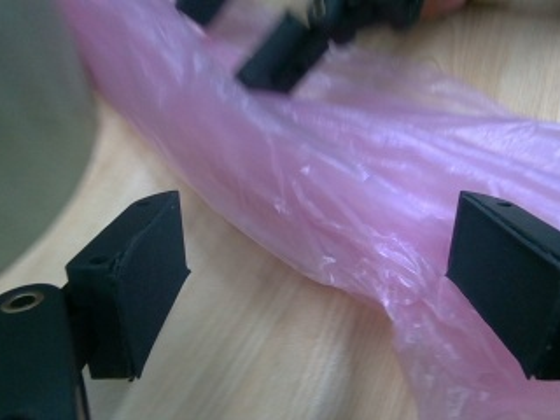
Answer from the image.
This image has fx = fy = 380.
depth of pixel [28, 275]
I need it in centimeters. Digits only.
13.1
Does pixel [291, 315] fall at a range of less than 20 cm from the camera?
yes
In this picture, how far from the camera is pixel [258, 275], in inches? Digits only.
5.2
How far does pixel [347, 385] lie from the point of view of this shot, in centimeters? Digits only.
11.5
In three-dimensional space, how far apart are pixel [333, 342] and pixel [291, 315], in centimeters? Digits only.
1.6
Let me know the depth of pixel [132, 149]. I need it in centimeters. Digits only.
16.2
